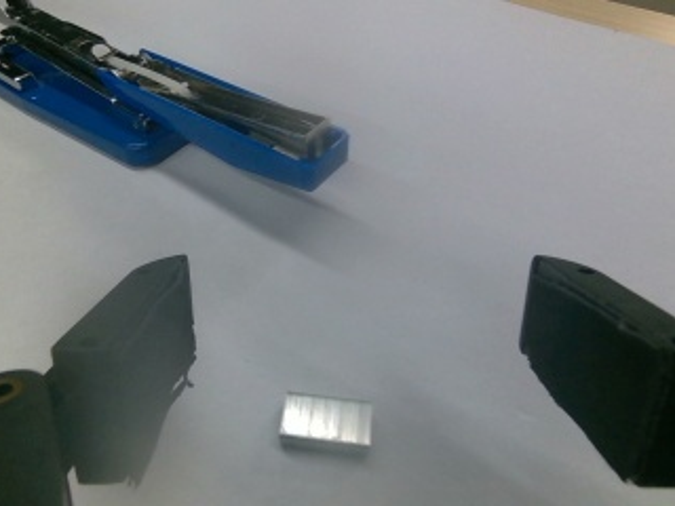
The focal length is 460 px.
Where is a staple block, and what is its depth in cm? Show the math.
Pixel: (328, 422)
Opposite edges: (282, 417), (372, 430)
Size in pixels = sqrt((372 - 282)^2 + (430 - 417)^2) = 91 px
Physical size: about 2.4 cm
Distance from the camera = focal length * physical size / size in pixels = 460 * 2.4 / 91 = 12.1 cm
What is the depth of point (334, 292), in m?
0.158
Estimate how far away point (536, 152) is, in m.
0.206
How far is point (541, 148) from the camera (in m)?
0.208
